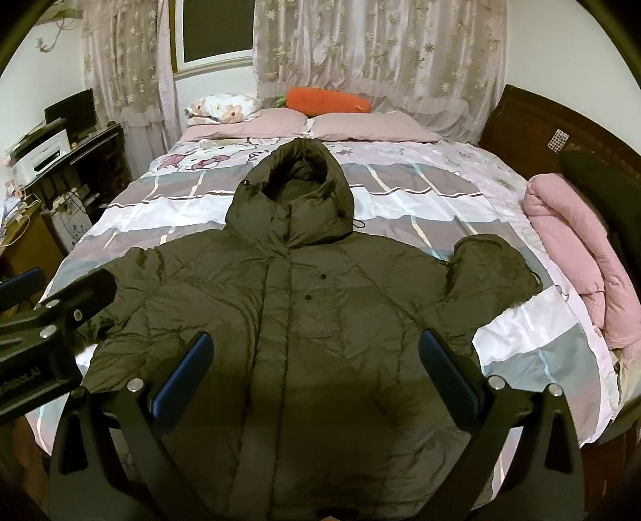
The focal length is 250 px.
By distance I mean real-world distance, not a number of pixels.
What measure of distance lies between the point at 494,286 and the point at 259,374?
364 millimetres

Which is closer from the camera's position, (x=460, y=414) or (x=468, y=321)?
(x=460, y=414)

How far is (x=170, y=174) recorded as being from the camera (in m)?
0.78

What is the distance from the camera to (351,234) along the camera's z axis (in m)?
0.51

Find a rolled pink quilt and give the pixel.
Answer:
(577, 257)

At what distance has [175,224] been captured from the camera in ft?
1.77

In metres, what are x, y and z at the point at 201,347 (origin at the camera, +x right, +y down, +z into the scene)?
(-0.051, 0.038, 0.096)

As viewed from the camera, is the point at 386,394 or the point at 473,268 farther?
the point at 473,268

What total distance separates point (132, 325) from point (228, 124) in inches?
42.35

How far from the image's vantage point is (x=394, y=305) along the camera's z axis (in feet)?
1.25

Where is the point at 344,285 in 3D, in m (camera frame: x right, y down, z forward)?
(0.047, 0.039, 0.415)

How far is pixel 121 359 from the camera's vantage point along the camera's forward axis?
0.26 m

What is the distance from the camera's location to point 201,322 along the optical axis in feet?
1.12

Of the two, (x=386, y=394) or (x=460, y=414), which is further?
(x=386, y=394)

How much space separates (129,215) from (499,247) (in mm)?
958

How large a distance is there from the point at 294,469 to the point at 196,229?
20.06 inches

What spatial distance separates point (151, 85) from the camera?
1.00 meters

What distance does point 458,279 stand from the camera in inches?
13.85
